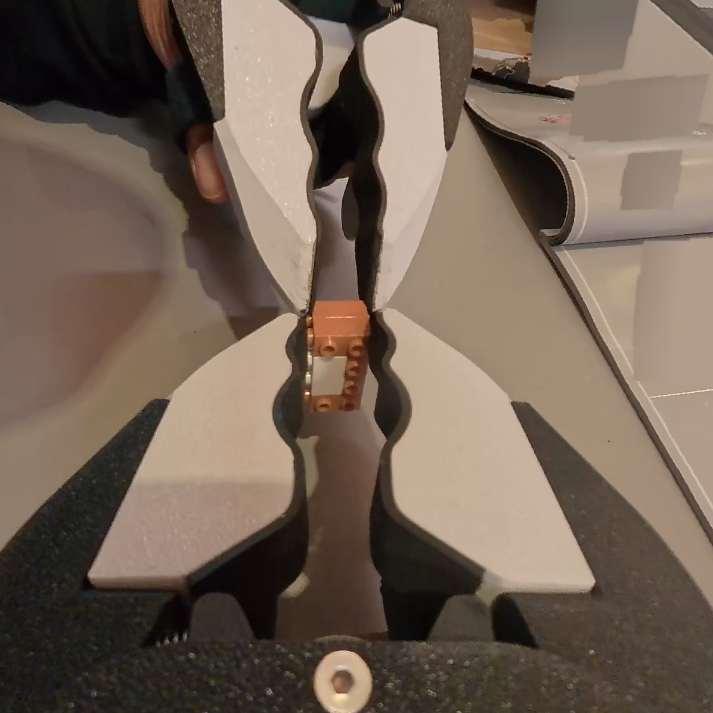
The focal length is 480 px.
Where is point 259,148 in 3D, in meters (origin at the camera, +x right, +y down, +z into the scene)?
(-0.027, -0.057, 0.128)

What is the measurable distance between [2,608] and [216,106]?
119 mm

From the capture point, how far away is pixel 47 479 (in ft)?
0.54

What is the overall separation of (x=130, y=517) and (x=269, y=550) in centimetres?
2.1

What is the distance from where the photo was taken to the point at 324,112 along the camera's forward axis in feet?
0.58

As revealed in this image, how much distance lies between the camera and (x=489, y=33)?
1.281ft

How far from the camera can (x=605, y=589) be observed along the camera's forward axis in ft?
0.21

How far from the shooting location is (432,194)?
5.78 inches

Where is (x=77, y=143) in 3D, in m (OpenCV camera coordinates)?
(-0.157, -0.120, 0.261)

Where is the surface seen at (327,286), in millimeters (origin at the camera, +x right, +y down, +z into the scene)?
(-15, -34, 228)

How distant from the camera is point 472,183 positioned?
0.28 meters

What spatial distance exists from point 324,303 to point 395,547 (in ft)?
0.27

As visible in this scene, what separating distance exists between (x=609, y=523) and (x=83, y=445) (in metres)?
0.17

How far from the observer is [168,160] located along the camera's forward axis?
0.26 metres

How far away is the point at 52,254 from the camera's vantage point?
0.22 meters

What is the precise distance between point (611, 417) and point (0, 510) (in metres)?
0.23

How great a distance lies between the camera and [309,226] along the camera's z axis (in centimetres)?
13.0
